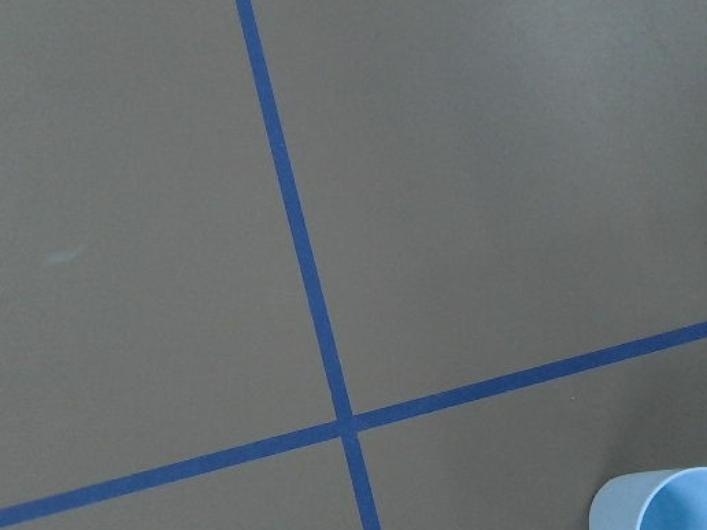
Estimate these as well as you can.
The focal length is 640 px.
i need the depth for the point at <478, 117> Answer: 43.8 cm
depth from camera for the point at <54, 260> Answer: 40.5 cm
Checking: how far is the point at <187, 152> from my camera right now? Answer: 42.5 cm
Is the separation between the point at <691, 477> and the camera under 70 cm? Yes or no? Answer: Yes
need distance the point at <32, 384> to the point at <691, 477> Answer: 38.6 cm
